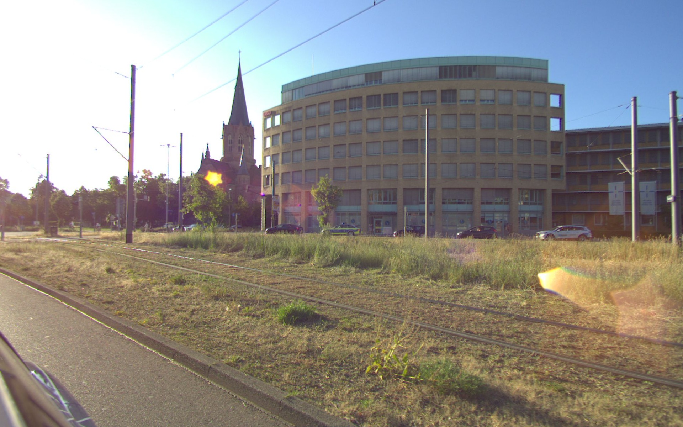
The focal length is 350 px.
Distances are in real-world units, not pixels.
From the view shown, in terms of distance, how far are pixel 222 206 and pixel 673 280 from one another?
75.5 ft

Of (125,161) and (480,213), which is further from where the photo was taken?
(480,213)

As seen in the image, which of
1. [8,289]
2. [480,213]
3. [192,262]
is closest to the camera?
[8,289]

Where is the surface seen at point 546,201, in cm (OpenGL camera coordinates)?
(3091, 147, -5220)

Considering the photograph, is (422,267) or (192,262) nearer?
(422,267)

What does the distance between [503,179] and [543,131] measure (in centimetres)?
945

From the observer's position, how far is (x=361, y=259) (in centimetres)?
1121

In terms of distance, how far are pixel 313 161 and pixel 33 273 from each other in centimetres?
5010

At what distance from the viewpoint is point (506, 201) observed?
51.9m

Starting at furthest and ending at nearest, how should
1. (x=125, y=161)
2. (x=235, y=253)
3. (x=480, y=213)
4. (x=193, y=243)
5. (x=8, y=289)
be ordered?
(x=480, y=213)
(x=125, y=161)
(x=193, y=243)
(x=235, y=253)
(x=8, y=289)

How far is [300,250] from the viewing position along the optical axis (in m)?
13.1

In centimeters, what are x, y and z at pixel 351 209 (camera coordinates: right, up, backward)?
(245, 44, -5557)

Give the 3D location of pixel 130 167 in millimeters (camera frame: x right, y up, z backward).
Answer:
(-13380, 2843, -23081)

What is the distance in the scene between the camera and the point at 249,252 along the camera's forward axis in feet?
47.0

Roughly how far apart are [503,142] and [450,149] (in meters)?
7.70

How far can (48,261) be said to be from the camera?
41.0 feet

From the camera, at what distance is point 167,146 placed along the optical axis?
59780 mm

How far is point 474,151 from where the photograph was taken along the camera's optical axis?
5147 cm

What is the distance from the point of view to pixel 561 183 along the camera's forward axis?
52.8m

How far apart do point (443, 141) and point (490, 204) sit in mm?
11699

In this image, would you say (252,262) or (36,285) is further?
(252,262)

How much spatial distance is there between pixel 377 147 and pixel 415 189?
27.9 ft

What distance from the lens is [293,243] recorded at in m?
13.5
